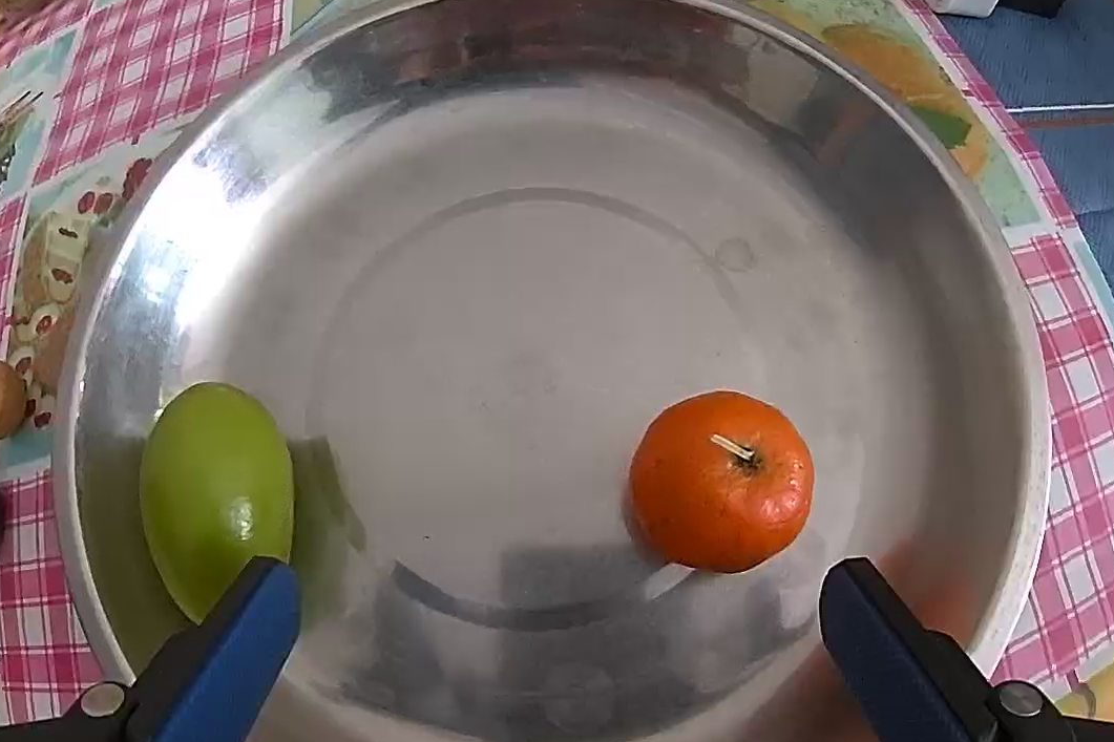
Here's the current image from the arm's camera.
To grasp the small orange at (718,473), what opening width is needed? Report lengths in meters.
0.036 m.
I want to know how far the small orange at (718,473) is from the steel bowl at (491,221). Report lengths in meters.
0.095 m.
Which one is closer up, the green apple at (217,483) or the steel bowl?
The green apple.
